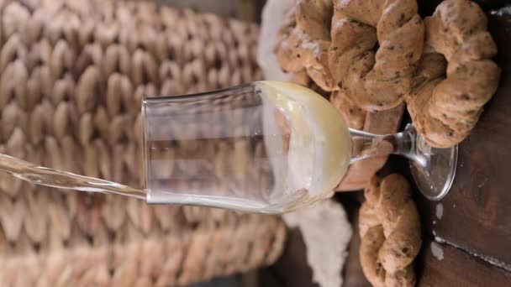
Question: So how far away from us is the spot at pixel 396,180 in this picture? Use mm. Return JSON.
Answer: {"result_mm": 394}

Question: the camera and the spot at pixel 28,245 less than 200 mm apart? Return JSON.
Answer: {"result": false}

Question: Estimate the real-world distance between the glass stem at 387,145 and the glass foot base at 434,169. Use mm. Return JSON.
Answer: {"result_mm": 27}

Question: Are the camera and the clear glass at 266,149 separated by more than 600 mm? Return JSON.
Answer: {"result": false}

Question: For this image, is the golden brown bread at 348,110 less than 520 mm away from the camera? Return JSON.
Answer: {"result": true}

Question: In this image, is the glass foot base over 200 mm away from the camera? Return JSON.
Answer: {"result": true}

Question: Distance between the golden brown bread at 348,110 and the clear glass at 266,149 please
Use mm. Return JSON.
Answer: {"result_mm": 58}

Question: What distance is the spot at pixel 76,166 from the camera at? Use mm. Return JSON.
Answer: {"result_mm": 500}

